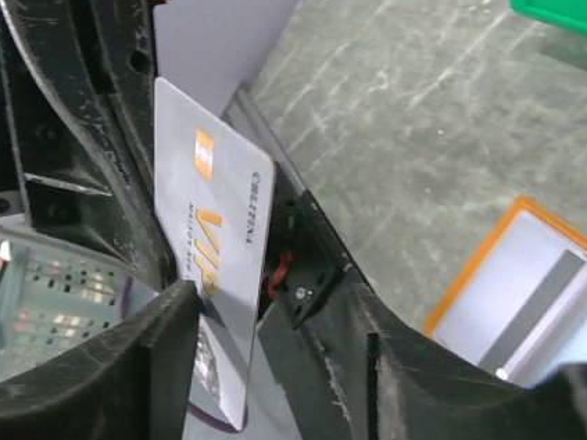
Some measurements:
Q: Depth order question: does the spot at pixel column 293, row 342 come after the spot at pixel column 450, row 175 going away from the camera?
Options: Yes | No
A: Yes
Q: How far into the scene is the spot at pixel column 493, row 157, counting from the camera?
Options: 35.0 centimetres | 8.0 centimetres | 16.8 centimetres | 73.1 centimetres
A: 35.0 centimetres
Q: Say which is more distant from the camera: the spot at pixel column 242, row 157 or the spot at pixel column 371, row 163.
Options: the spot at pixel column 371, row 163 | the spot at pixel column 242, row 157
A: the spot at pixel column 371, row 163
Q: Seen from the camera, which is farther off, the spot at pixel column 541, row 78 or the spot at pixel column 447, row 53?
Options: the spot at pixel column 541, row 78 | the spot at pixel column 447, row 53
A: the spot at pixel column 447, row 53
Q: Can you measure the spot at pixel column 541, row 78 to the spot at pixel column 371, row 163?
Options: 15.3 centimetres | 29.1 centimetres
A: 15.3 centimetres
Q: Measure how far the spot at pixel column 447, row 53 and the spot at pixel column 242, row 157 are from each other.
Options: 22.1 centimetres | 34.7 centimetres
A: 34.7 centimetres
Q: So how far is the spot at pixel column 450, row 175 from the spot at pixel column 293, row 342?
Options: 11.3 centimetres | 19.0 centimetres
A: 19.0 centimetres
